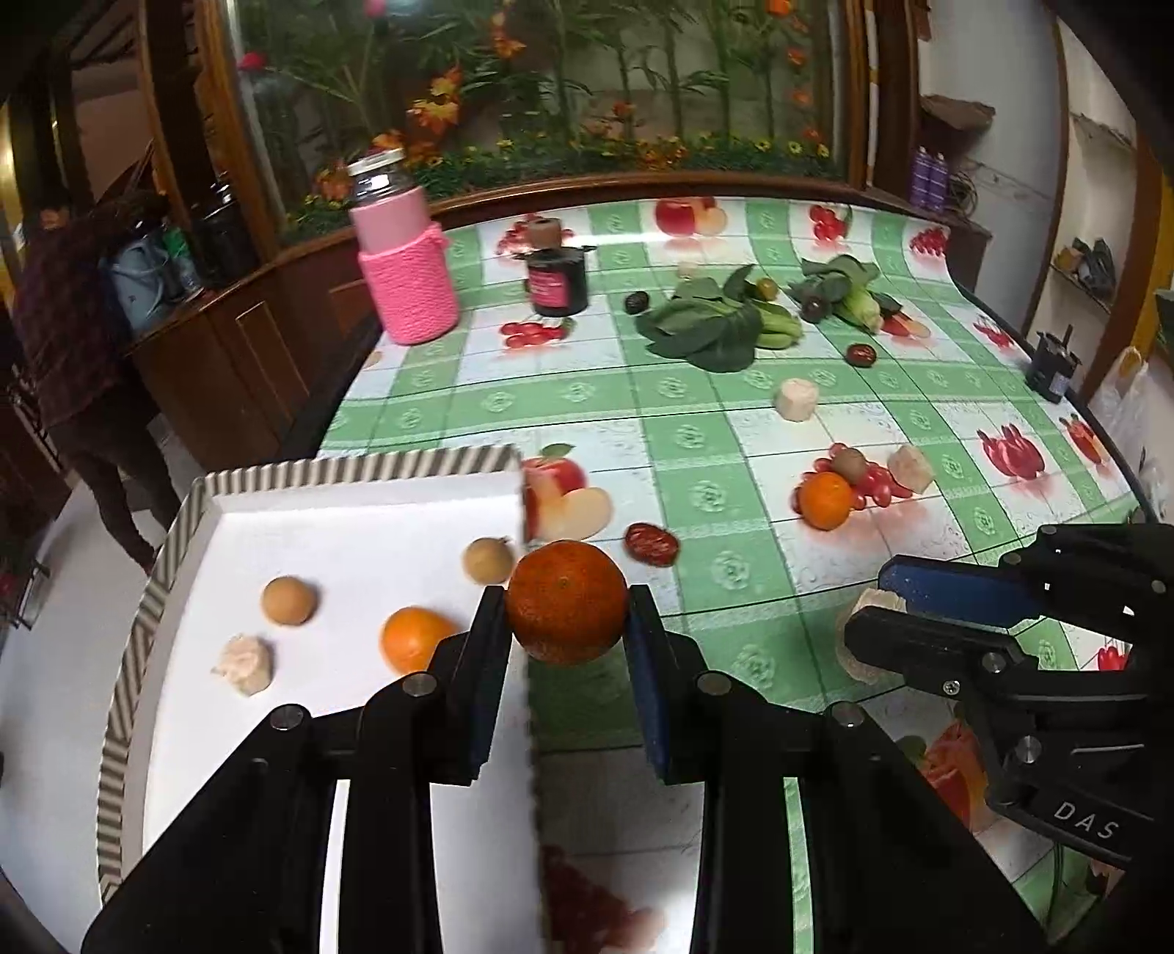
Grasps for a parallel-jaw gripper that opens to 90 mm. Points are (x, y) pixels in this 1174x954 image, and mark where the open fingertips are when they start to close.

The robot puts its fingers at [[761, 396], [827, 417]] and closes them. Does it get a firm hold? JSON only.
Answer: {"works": true}

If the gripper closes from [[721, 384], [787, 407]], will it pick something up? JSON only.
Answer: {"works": false, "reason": "finger_hits_object"}

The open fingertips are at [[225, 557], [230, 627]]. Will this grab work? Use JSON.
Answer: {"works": false, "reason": "misses"}

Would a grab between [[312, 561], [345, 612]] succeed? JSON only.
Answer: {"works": false, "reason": "slips"}

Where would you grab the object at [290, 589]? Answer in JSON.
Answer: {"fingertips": [[286, 572], [306, 650]]}

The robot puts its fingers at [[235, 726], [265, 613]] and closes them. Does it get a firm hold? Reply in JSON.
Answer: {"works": false, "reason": "blocked"}

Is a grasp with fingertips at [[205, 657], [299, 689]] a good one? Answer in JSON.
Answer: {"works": true}

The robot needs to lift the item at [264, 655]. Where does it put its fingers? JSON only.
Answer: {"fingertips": [[219, 634], [288, 704]]}

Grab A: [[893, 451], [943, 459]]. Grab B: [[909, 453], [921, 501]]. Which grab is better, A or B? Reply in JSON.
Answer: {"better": "B", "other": "slips"}

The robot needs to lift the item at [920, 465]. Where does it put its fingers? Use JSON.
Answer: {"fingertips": [[861, 455], [953, 489]]}

